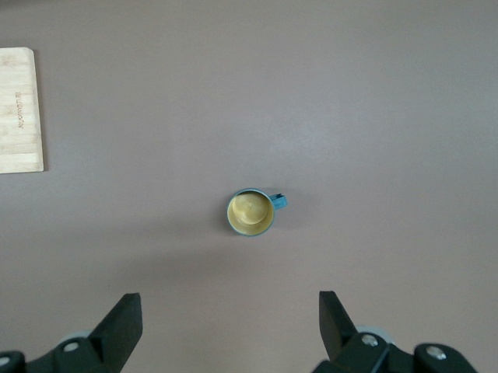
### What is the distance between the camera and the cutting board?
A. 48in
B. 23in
B

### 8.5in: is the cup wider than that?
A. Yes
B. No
B

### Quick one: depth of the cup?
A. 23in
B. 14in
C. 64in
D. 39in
A

